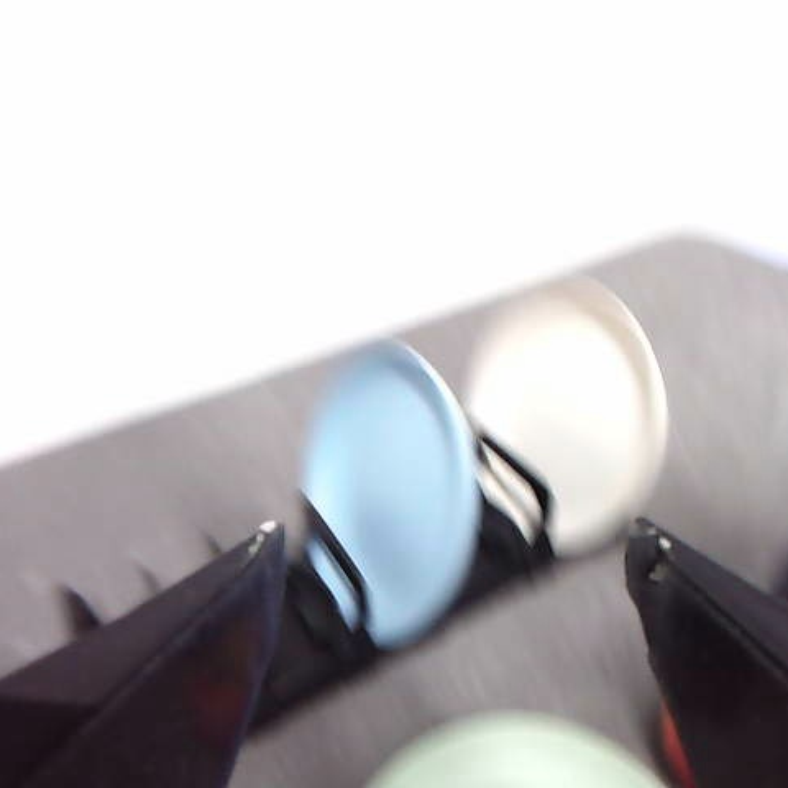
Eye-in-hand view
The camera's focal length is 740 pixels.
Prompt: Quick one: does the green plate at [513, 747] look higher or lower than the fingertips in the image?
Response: lower

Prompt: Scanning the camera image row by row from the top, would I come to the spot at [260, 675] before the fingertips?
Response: no

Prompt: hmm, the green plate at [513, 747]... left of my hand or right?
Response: right

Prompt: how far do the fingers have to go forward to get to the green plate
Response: 24 centimetres

